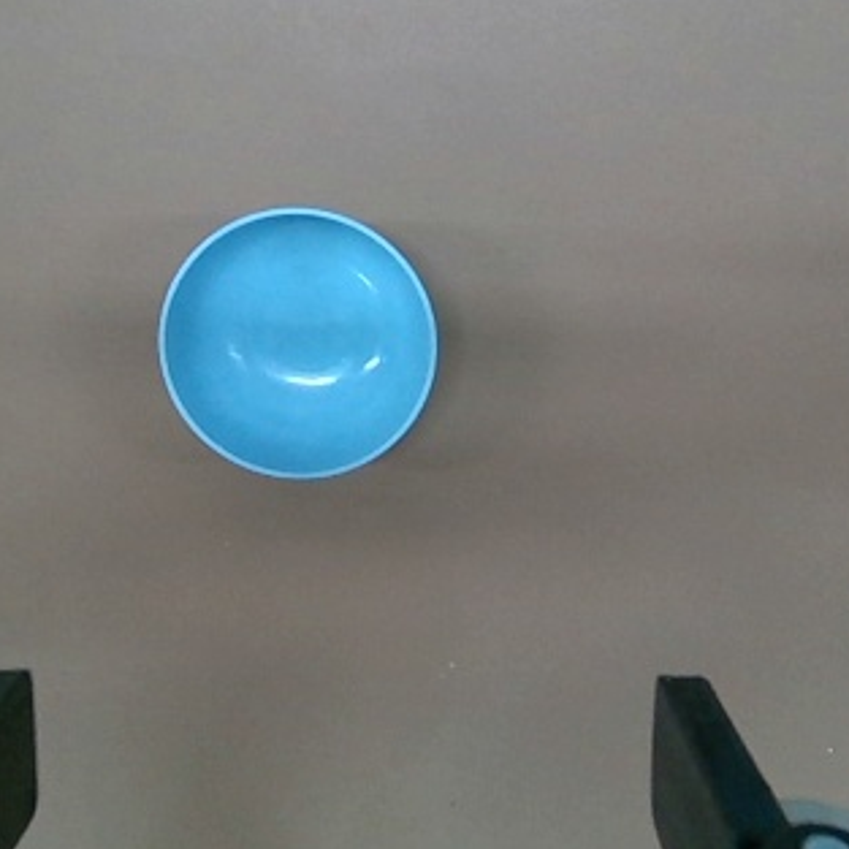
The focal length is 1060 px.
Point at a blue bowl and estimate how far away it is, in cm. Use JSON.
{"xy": [294, 318], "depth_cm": 54.7}
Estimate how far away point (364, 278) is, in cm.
53.8
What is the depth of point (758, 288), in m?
0.56
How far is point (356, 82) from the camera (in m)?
0.53
